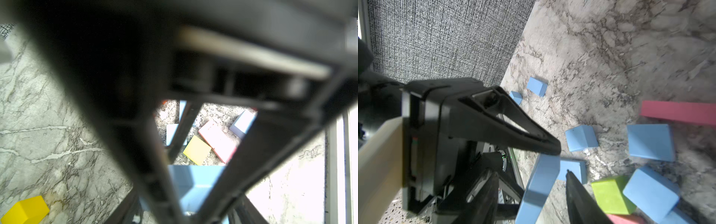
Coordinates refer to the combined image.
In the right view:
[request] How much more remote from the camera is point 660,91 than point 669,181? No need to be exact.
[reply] Around 24 mm.
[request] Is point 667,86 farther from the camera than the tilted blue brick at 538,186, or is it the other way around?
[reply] Point 667,86.
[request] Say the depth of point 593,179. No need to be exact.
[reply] Around 184 mm.
